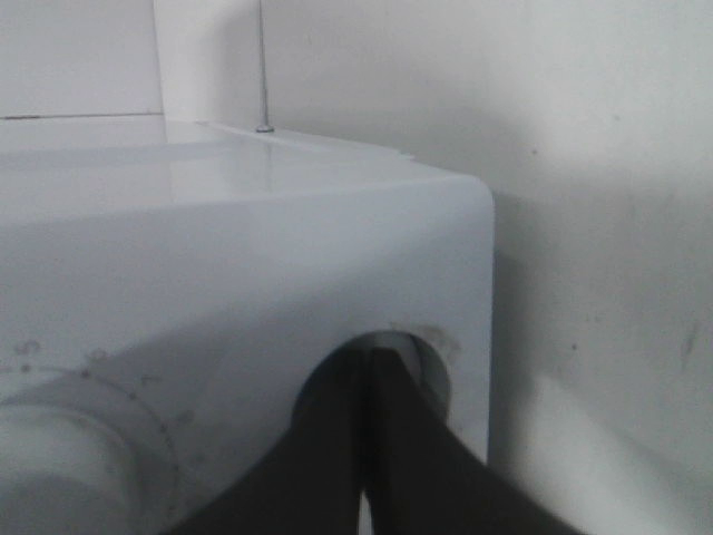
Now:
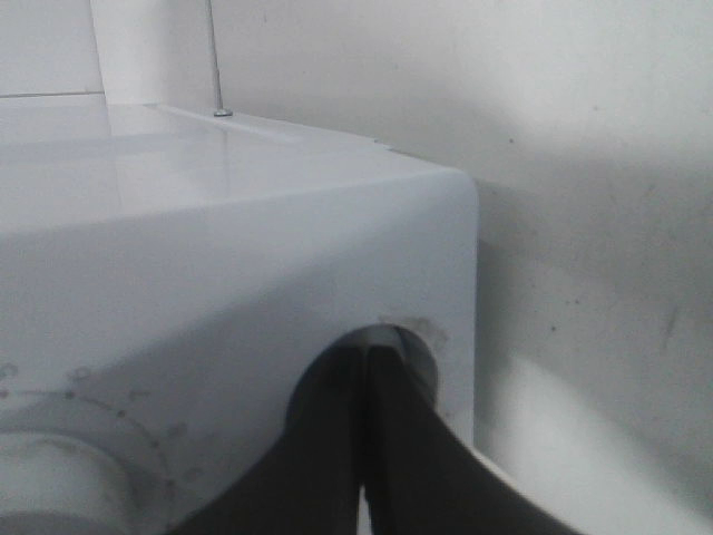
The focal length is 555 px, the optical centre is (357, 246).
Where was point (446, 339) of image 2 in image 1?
[460, 349]
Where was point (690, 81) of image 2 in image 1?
[709, 92]
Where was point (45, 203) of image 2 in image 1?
[77, 195]
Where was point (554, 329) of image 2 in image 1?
[574, 346]
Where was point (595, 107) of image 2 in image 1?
[616, 119]
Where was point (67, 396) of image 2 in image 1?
[83, 375]
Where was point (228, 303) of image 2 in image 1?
[240, 297]
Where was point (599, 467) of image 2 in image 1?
[617, 492]
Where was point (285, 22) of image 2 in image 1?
[328, 42]
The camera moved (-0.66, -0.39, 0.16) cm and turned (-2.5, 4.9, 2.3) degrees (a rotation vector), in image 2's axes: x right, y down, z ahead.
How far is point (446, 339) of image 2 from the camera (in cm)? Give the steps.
Match in image 1: (460, 349)
Lens distortion: small
Corrected for the turn = (460, 349) rotated by (2.5, -4.9, -2.3) degrees = (414, 320)
Parallax in x = 414 - 446 = -32 px
Pixels from centre = 414 - 357 = 57 px
Depth = (focal length · move right - pixels from centre · move ahead) / parallax = (555 · (-0.66) - 57 · 0.16) / (-32) = (-366.3 - 9.12) / (-32) = -375.42 / (-32) = 11.7 cm
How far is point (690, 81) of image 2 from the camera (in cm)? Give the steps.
Match in image 1: (709, 92)
Lens distortion: small
Corrected for the turn = (709, 92) rotated by (2.5, -4.9, -2.3) degrees = (643, 61)
Parallax in x = 643 - 690 = -47 px
Pixels from centre = 643 - 357 = 286 px
Depth = (focal length · move right - pixels from centre · move ahead) / parallax = (555 · (-0.66) - 286 · 0.16) / (-47) = (-366.3 - 45.76) / (-47) = -412.06 / (-47) = 8.8 cm
